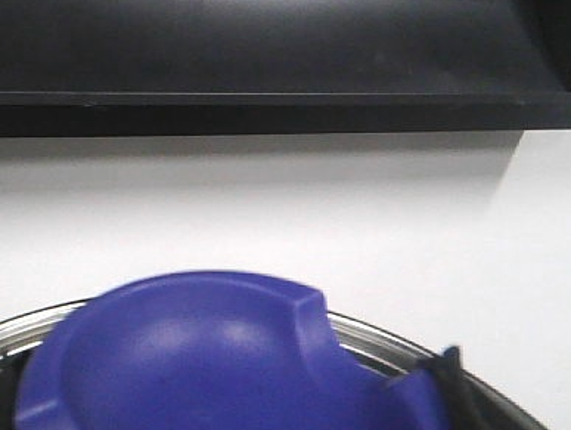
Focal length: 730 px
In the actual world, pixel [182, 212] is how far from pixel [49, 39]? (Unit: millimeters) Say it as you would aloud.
One hundred forty-one millimetres
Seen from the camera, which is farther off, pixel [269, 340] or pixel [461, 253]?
Pixel [461, 253]
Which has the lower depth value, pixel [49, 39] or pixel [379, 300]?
Pixel [49, 39]
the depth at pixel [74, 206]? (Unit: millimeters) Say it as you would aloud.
Four hundred twenty-two millimetres
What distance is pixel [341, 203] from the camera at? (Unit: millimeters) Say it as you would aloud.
Four hundred ninety-one millimetres
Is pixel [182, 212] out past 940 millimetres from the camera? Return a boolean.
False
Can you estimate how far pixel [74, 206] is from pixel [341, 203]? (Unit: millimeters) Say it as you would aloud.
One hundred seventy-six millimetres
